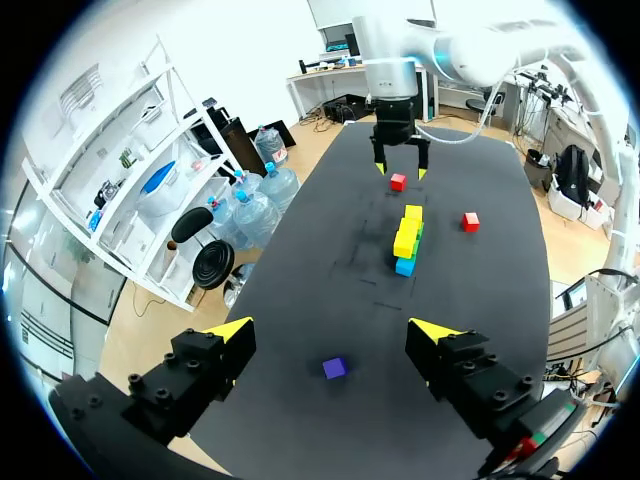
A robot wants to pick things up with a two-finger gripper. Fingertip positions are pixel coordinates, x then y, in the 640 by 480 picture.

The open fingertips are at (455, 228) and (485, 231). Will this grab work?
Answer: Yes

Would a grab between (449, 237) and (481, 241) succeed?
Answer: No

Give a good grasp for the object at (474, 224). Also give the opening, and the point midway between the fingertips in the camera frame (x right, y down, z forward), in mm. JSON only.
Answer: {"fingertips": [[457, 225], [481, 225]], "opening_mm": 62, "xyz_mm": [305, -42, 386]}

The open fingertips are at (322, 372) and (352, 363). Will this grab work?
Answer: Yes

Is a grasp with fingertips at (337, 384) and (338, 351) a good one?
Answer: Yes

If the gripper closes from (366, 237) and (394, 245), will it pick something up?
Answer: No

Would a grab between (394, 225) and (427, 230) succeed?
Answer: Yes

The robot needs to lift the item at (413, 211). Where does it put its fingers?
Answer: [[394, 232], [422, 240]]

